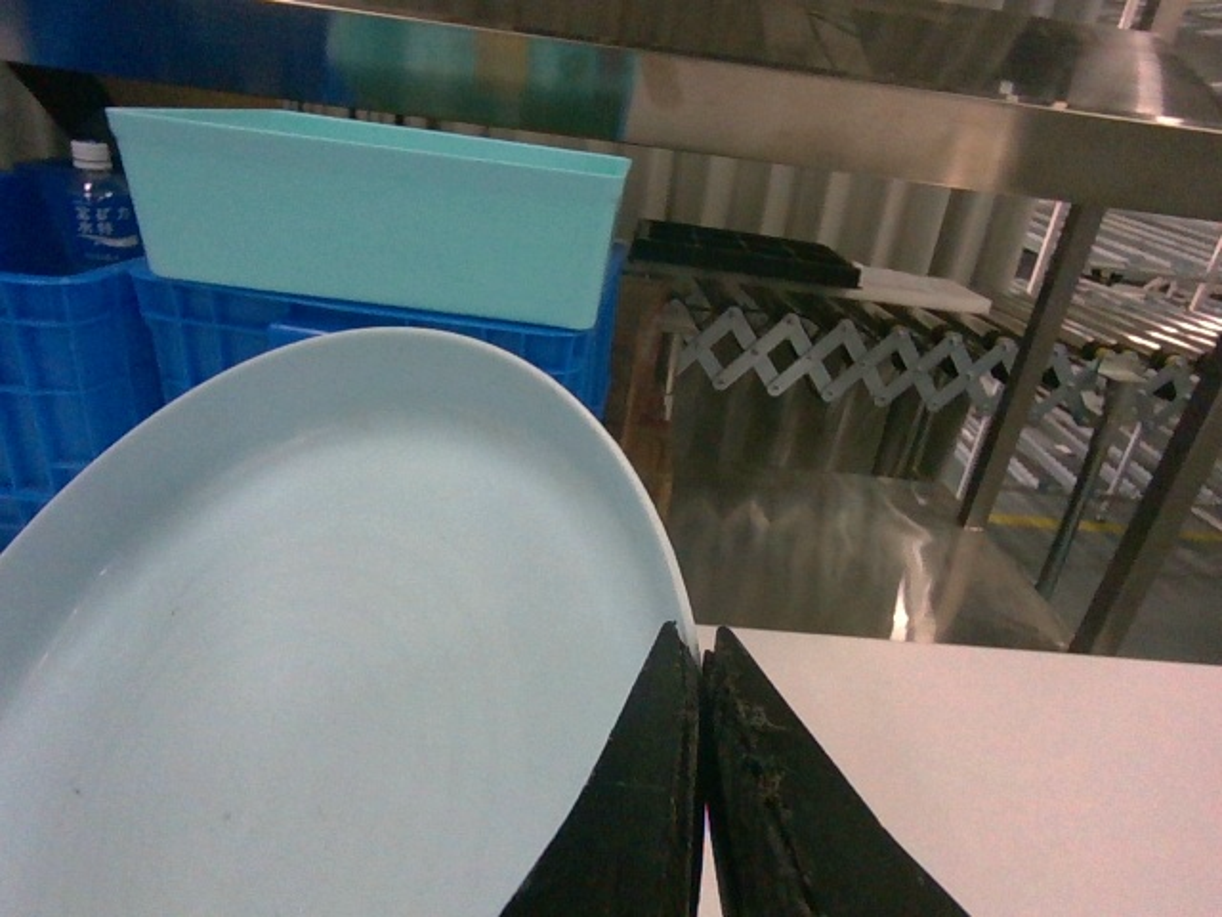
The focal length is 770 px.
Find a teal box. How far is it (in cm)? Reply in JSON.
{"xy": [337, 201], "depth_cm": 48.2}
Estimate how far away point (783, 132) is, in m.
0.77
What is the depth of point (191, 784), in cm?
14.6
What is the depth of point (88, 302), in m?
0.51
